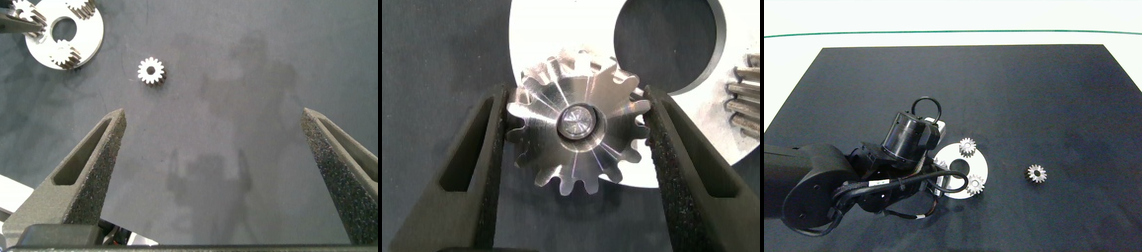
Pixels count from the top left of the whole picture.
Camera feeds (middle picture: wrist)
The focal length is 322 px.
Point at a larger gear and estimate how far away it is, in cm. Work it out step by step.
Location: (575, 124)
Edge pixels: (576, 181), (580, 52)
Span in the image = √((580 - 576)² + (181 - 52)²) = 129 px
Actual span ≈ 4.4 cm
Depth = focal length · actual span / span in the image = 322 · 4.4 / 129 = 11.0 cm
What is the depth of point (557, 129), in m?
0.108
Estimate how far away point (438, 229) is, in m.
0.068
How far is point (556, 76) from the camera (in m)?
0.103
